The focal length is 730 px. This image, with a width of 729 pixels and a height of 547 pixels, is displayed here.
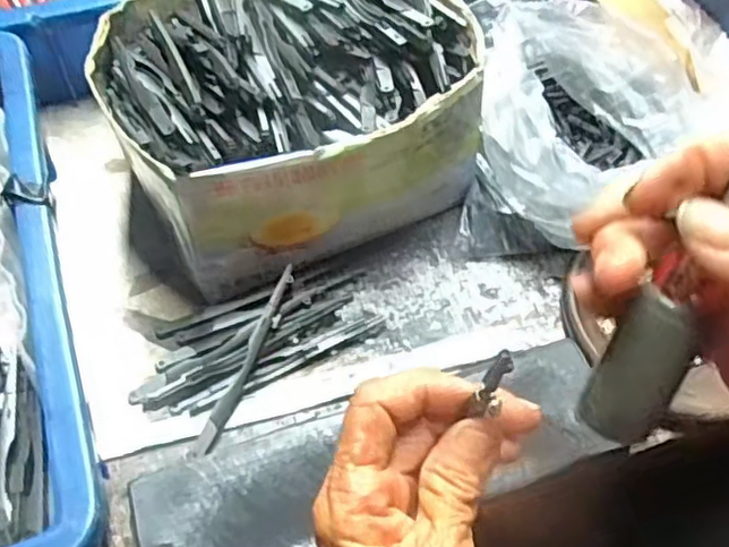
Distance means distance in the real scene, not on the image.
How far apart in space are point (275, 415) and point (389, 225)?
11.9 cm

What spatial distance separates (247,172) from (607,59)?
216mm

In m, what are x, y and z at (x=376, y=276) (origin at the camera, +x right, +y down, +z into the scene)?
(0.006, 0.002, 0.389)

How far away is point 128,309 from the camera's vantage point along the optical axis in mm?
375

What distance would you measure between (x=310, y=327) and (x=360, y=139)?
104 mm

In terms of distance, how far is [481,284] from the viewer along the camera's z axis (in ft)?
1.266

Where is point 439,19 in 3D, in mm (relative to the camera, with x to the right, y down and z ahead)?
(37, -126, 357)

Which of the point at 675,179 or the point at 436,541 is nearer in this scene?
the point at 675,179

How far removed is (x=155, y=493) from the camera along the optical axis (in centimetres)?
31.2

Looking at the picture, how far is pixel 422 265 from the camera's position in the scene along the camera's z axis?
0.392 meters

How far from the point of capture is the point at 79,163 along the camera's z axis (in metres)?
0.431

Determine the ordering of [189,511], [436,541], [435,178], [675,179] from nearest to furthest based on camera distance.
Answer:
[675,179], [436,541], [189,511], [435,178]

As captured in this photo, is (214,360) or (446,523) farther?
(214,360)

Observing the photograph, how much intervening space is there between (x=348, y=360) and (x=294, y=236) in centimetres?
6.8

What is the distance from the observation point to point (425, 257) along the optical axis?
39.5cm

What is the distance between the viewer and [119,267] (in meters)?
0.389

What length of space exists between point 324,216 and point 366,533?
16.6 cm

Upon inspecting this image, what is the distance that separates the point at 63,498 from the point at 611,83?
0.334 meters

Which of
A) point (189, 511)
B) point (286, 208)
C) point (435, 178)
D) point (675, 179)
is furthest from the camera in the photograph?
point (435, 178)

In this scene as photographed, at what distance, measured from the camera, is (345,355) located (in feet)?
1.201

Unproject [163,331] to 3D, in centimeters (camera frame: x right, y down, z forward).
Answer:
(-10.1, 2.9, 36.7)

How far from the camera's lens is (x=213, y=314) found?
1.219ft
